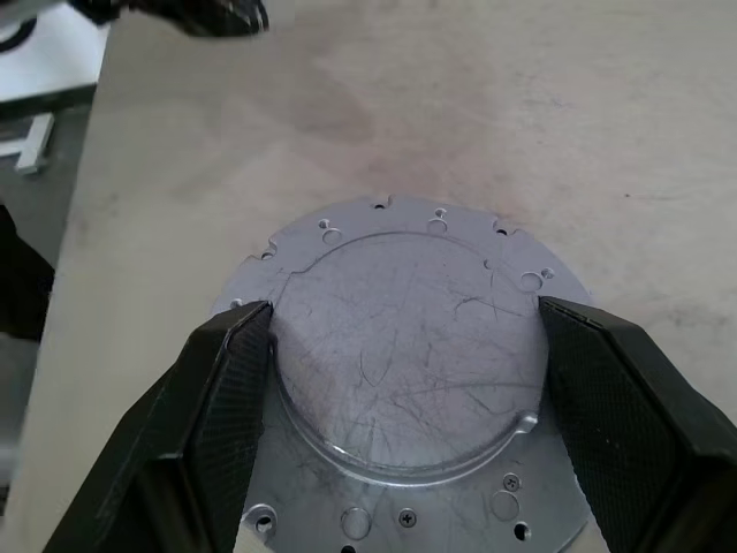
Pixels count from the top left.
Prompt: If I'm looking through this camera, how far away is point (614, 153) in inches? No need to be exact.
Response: 7 in

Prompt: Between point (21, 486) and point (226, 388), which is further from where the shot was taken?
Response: point (21, 486)

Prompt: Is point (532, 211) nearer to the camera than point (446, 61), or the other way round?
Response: point (532, 211)

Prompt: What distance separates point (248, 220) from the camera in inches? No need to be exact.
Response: 7 in

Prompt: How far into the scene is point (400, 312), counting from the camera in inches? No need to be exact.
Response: 4 in

